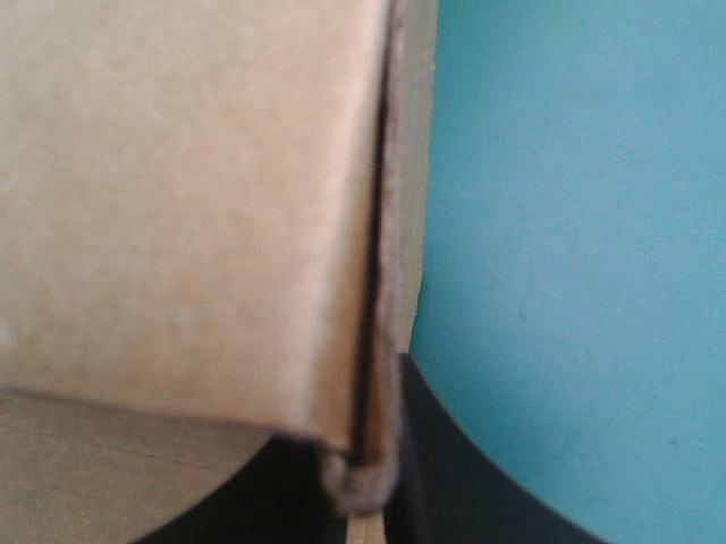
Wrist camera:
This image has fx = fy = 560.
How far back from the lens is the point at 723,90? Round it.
I'd say 0.25 m.
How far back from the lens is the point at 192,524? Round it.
I'd say 0.06 m.
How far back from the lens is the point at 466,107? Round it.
I'd say 0.27 m.
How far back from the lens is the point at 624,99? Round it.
I'd say 0.25 m.
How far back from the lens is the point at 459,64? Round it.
I'd say 0.27 m.
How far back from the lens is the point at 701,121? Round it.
I'd say 0.25 m.
